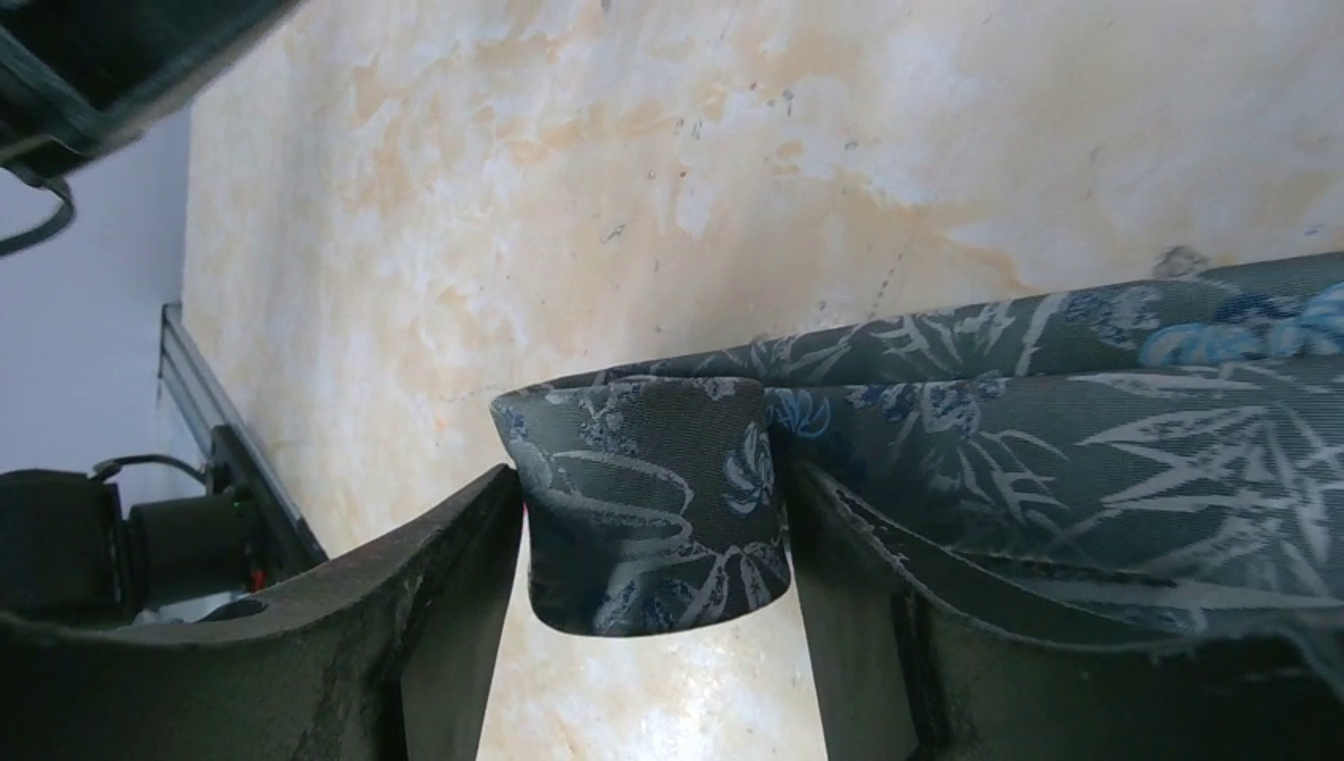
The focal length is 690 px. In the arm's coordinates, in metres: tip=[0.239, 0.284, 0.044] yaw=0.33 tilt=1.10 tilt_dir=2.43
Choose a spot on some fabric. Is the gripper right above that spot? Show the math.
Fabric: pixel (1089, 435)
Spot straight below the gripper: (654, 479)
Error right in the picture ≈ 0.079 m
Error up in the picture ≈ 0.012 m
Picture right, in the arm's axes = (cos(yaw), sin(yaw)) = (cos(0.33), sin(0.33)) = (0.946, 0.324)
Picture up, in the arm's axes = (-sin(yaw), cos(yaw)) = (-0.324, 0.946)
Move = error right × picture right + error up × picture up = 0.079 × (0.946, 0.324) + 0.012 × (-0.324, 0.946) = (0.071, 0.037) m
Target = tip + move = (0.239, 0.284) + (0.071, 0.037) = (0.310, 0.321) m
Distance to move = √(0.071² + 0.037²) = 0.080 m
Lined up (within 0.02 m)? 0.080 ≥ 0.02, so no
